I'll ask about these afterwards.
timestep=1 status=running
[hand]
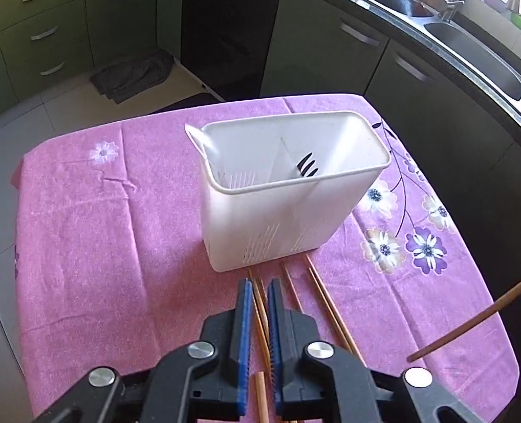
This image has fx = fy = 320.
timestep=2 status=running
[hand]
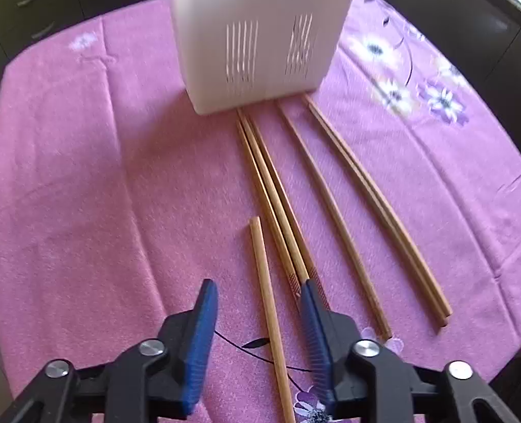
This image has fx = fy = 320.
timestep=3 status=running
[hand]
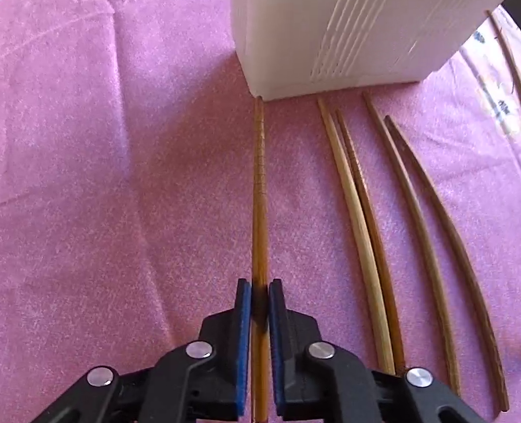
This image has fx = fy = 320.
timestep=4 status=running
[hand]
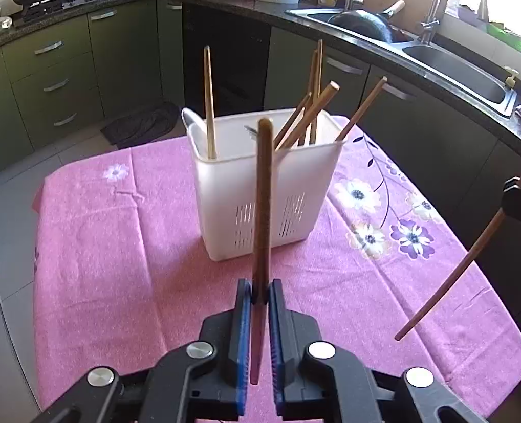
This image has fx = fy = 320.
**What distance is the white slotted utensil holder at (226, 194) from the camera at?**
11.2 inches

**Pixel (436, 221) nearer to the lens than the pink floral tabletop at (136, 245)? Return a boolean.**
false

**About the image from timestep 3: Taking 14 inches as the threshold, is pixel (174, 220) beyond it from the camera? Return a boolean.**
false

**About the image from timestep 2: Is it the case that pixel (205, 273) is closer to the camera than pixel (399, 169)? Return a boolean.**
true

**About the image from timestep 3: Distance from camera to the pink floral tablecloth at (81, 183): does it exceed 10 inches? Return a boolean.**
false

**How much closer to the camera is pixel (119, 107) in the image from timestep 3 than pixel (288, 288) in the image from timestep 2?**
2.0 inches

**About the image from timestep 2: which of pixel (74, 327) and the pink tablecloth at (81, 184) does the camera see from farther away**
the pink tablecloth at (81, 184)

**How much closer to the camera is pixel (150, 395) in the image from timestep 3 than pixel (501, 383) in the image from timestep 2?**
5.0 inches

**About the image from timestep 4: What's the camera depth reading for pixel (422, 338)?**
12.6 inches

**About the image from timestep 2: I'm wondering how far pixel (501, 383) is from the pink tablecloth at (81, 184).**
16.4 inches

